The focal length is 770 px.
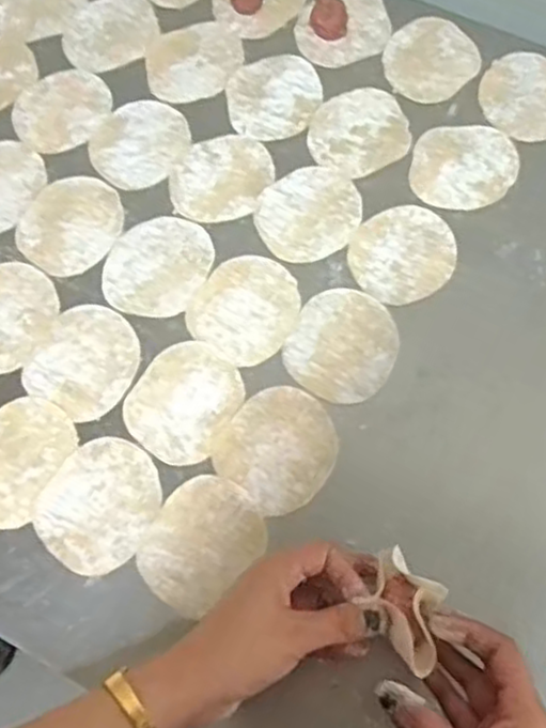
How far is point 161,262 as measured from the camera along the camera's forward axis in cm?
58.9

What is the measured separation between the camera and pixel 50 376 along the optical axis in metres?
0.557

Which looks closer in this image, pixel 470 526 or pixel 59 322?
pixel 470 526

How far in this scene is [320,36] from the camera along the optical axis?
0.657 m

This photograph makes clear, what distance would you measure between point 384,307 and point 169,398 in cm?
16.8

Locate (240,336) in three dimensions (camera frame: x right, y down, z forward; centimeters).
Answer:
(-2.3, -2.0, 56.3)

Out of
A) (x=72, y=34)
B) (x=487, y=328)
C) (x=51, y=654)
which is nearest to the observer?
(x=51, y=654)

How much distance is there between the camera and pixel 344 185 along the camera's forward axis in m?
0.601

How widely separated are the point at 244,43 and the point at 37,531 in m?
0.429

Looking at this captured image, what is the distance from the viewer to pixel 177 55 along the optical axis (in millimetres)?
655

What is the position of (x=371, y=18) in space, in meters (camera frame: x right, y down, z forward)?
(0.085, -0.297, 0.659)

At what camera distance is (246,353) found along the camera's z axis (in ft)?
1.830

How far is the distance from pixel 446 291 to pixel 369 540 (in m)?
0.190

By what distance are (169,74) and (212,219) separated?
5.72 inches

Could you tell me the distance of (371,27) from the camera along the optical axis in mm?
656

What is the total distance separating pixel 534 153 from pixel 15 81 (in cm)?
43.3

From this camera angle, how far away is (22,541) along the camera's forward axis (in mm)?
517

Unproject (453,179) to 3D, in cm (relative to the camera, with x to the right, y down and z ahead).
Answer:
(14.1, -14.4, 59.6)

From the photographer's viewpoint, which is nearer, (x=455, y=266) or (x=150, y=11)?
(x=455, y=266)

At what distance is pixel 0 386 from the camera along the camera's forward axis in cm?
55.8

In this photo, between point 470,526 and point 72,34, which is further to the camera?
point 72,34

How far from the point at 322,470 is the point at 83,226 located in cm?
26.6

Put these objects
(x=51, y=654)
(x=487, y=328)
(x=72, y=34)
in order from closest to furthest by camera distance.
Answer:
1. (x=51, y=654)
2. (x=487, y=328)
3. (x=72, y=34)
